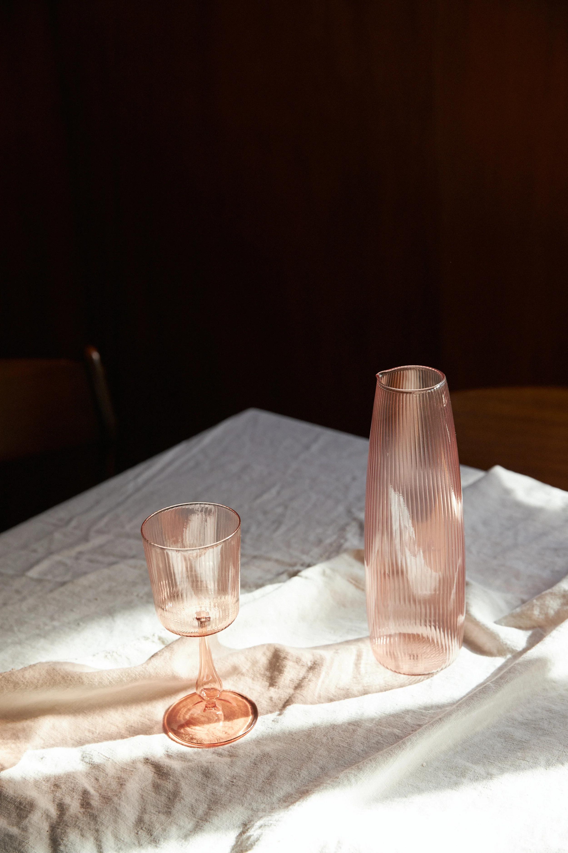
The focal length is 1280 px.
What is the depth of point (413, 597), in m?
1.077
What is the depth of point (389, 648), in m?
1.095
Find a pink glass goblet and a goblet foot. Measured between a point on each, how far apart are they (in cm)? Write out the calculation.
Pink glass goblet: at (198, 611), depth ≈ 102.9 cm
Goblet foot: at (209, 721), depth ≈ 104.7 cm
Difference in the image plane ≈ 9.3 cm
Depth difference = 104.7 - 102.9 = 1.8 cm
Straight-line distance = sqrt(difference in the image plane^2 + depth difference^2) = sqrt(9.3^2 + 1.8^2) = 9.5 cm
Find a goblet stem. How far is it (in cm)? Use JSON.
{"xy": [208, 676], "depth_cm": 106.5}
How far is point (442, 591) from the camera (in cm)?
107.4
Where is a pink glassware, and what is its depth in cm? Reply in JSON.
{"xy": [413, 524], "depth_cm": 105.5}
